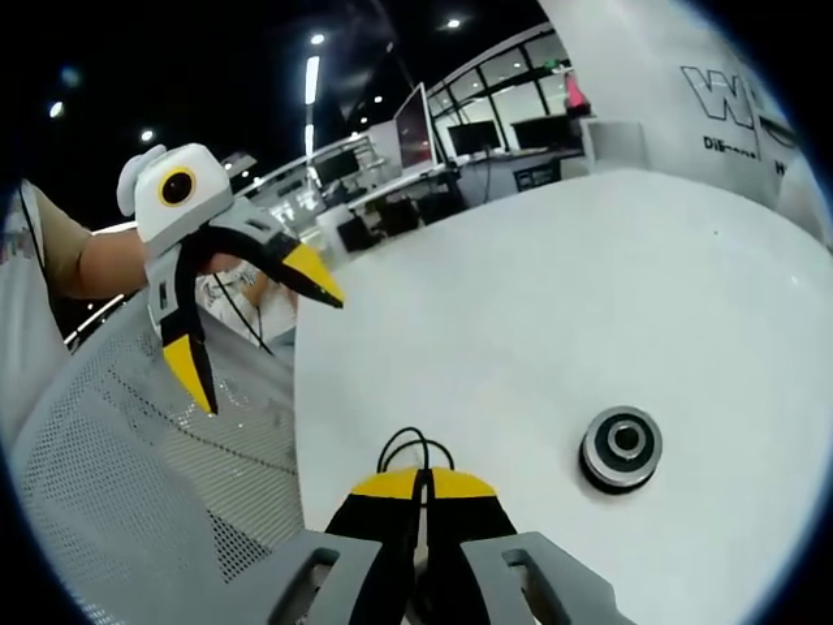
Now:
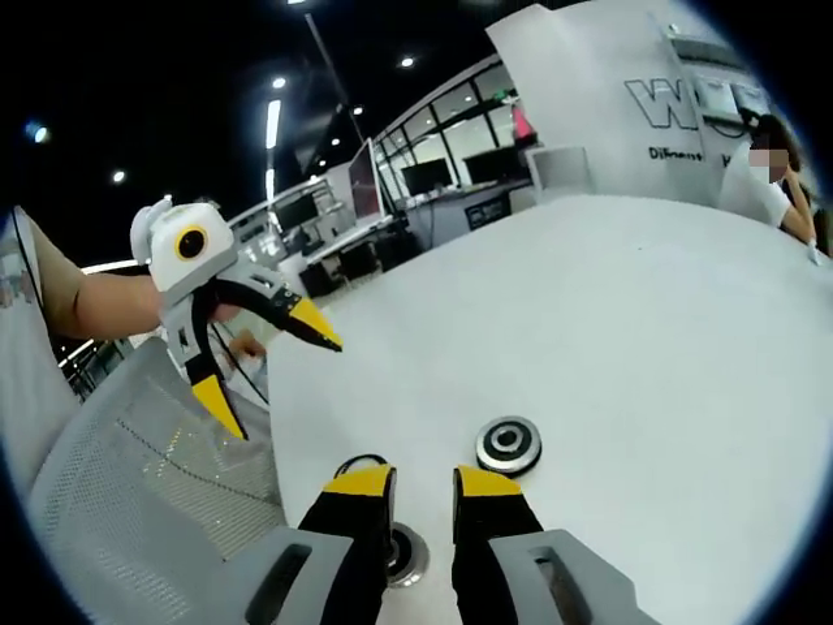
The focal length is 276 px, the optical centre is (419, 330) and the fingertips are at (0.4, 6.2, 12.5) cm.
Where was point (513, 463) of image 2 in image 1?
[630, 475]
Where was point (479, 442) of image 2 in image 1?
[589, 438]
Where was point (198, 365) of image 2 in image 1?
[174, 322]
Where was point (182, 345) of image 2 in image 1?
[162, 300]
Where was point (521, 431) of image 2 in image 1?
[643, 431]
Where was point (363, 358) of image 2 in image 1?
[395, 319]
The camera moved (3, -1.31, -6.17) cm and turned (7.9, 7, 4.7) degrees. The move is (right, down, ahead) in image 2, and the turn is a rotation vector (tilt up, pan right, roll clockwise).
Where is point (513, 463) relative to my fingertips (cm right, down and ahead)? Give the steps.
In image 1: (630, 475)
Lens distortion: too large to triangulate
Depth ≈ 14.1 cm
Right of the camera ≈ 5.4 cm
Down from the camera ≈ 7.7 cm
Offset = (right, down, depth) − fingertips = (5.4, 7.7, 14.1) − (0.4, 6.2, 12.5) = (5.0, 1.5, 1.6) cm
Between the fingers? no
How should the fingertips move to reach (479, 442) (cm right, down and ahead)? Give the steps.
In image 1: (589, 438)
Lens distortion: too large to triangulate
Depth ≈ 16.2 cm
Right of the camera ≈ 3.8 cm
Down from the camera ≈ 7.0 cm
Offset = (right, down, depth) − fingertips = (3.8, 7.0, 16.2) − (0.4, 6.2, 12.5) = (3.4, 0.8, 3.7) cm
Between the fingers? no
